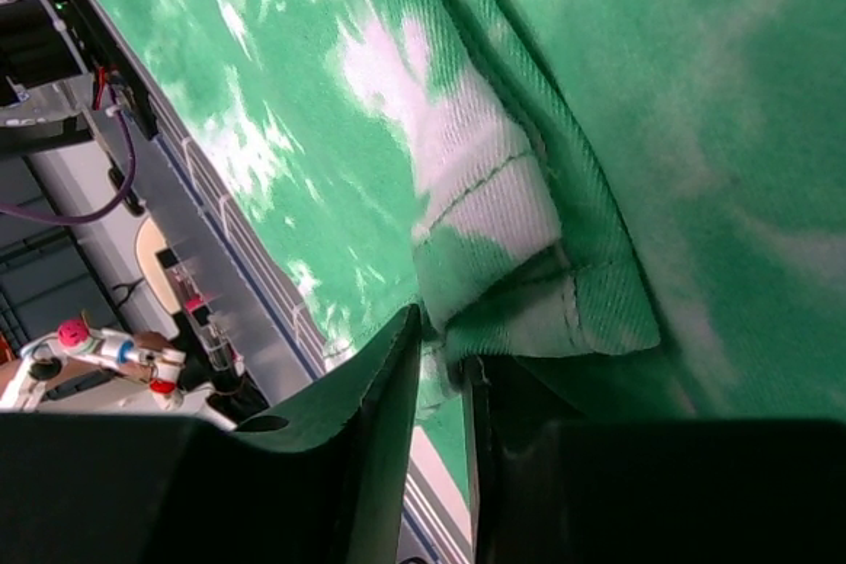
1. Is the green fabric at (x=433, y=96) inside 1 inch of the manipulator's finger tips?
no
